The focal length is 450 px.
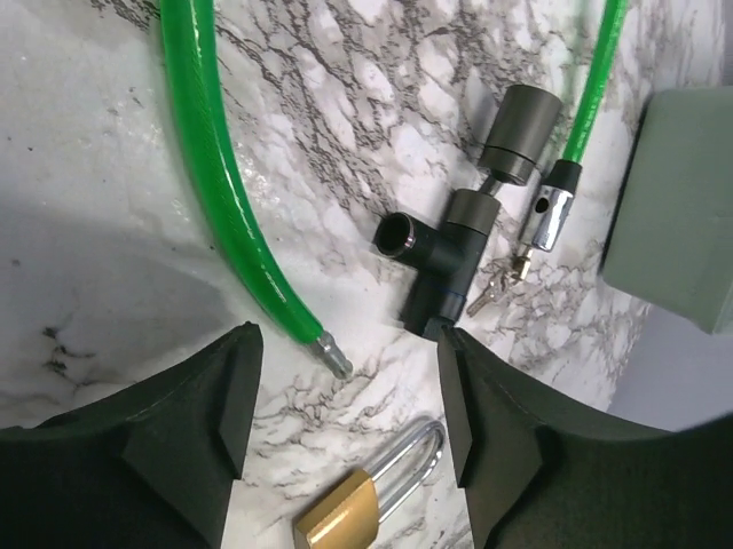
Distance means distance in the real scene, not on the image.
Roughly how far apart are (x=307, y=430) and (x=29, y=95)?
0.160 m

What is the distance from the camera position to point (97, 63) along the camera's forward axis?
10.5 cm

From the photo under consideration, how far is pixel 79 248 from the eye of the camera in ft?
0.378

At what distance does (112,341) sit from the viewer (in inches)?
5.07

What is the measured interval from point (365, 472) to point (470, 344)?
0.483 ft

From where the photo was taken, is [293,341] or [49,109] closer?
[49,109]

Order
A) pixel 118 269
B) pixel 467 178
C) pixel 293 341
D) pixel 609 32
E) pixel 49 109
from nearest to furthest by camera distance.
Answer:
pixel 49 109 < pixel 118 269 < pixel 293 341 < pixel 467 178 < pixel 609 32

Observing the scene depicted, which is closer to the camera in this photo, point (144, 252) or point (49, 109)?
point (49, 109)

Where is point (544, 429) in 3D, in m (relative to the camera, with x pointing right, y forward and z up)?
(0.026, 0.066, -0.022)

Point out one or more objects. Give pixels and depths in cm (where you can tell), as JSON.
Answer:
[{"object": "small glint", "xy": [495, 289], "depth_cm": 29.7}, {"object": "green cable", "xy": [219, 172]}]

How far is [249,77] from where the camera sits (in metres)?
0.133

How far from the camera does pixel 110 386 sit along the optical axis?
13.3 centimetres

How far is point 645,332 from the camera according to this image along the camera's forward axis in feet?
2.615

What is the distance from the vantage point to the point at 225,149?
4.81 inches

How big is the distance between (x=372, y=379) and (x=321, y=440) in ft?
0.129

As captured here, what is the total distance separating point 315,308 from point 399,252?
0.041 meters

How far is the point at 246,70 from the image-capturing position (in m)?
0.131

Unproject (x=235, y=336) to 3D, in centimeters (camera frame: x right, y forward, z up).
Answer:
(-3.9, 12.8, -1.6)
